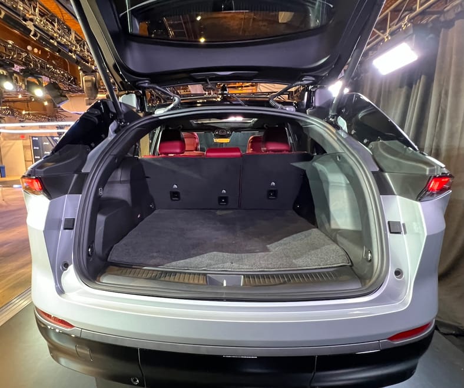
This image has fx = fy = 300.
How long does the chrome trim strip at [231, 351] measure from end to end?
(a) 1.2 m
(b) 0.8 m
(c) 1.8 m
(a) 1.2 m
What's the z-distance of the red taillight lens at [410, 333] from the camera?
(a) 0.7 m
(b) 1.3 m
(b) 1.3 m
Depth of the stage light fixture at [404, 48] from the viewer?
(a) 3.0 m
(b) 5.1 m
(a) 3.0 m
